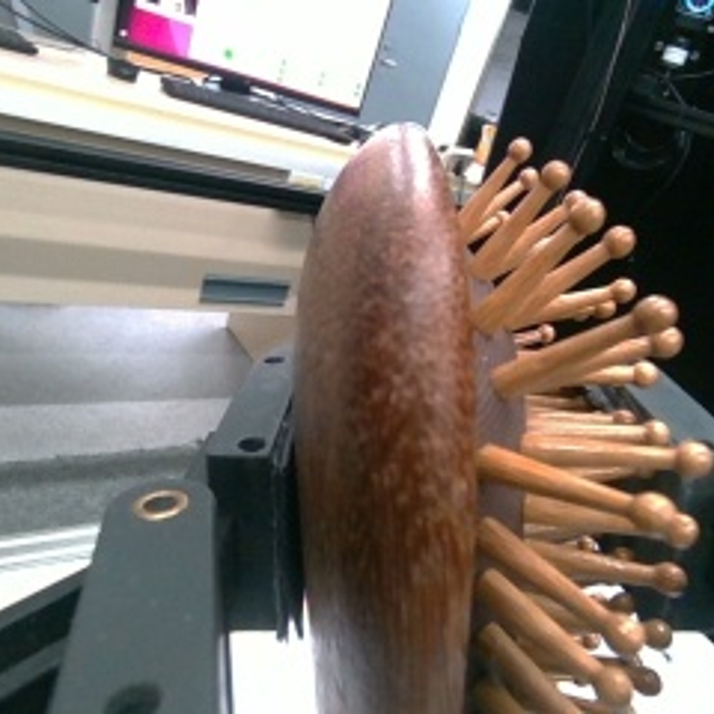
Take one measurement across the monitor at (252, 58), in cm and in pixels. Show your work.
Physical size ≈ 53.4 cm
Opposite edges: (156, 58), (373, 58)
Size in the image = 373 - 156 = 217 px
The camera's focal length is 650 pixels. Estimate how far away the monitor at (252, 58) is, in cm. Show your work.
Distance = focal length × physical size / size in the image = 650 × 53.4 / 217 = 160.0 cm
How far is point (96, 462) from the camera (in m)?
1.372
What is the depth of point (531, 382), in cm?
9.1
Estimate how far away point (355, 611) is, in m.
0.067
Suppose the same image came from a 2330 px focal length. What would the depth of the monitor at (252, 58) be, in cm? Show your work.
Distance = focal length × physical size / size in the image = 2330 × 53.4 / 217 = 573.4 cm
